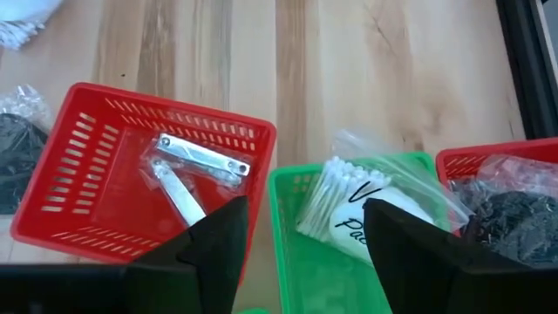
Question: If an outpainting tool extended the scene outward past the silvery sachet @ (196, 157), away from the bagged black disc @ (510, 214), which border would grow, right or left?
Answer: left

Question: Suppose a toss meant for the silvery sachet @ (196, 157) hit the bagged black disc @ (510, 214) instead. Did it go wide to the right or left of the target, as seen by the camera?
Answer: right

